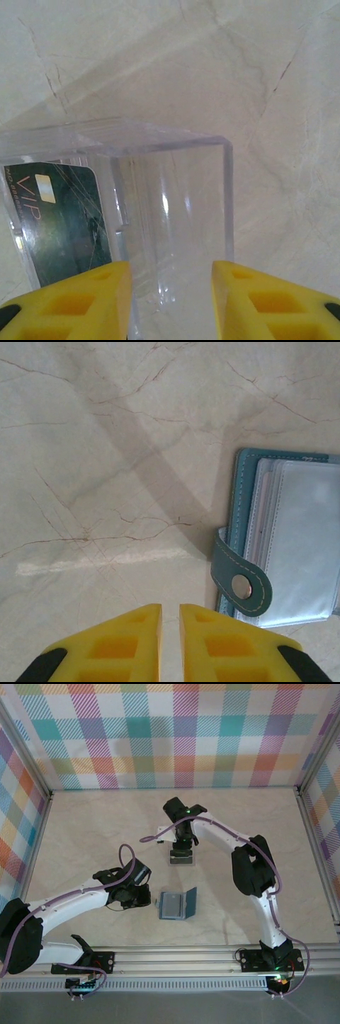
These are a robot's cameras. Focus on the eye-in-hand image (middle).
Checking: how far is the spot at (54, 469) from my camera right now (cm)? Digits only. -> 11.7
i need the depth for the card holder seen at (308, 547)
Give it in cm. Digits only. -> 15.8
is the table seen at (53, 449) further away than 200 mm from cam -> No.
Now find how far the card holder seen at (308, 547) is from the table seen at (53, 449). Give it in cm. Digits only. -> 14.2
